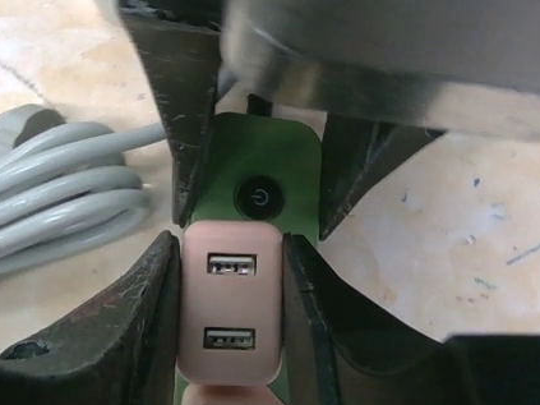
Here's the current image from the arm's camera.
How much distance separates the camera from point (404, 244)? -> 23.9 cm.
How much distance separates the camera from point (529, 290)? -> 24.7 cm.
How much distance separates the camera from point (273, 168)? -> 19.3 cm.
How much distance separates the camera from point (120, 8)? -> 9.6 cm.
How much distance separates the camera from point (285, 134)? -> 19.6 cm.
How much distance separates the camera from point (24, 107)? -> 19.8 cm.
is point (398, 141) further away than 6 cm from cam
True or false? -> True.
